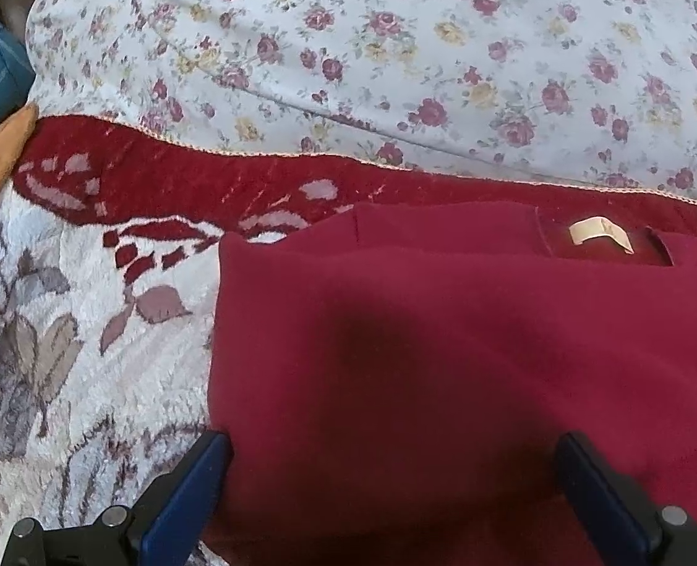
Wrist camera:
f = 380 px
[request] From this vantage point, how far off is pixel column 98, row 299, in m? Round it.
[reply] 0.25 meters or so.
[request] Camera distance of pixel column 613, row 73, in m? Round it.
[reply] Roughly 0.25 meters from the viewpoint.
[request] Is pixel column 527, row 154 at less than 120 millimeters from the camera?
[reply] No
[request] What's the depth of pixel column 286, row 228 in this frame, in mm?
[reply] Maybe 241 millimeters.
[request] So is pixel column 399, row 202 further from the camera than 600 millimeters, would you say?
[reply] No
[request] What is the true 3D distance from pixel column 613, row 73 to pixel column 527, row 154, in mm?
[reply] Approximately 124 millimeters.
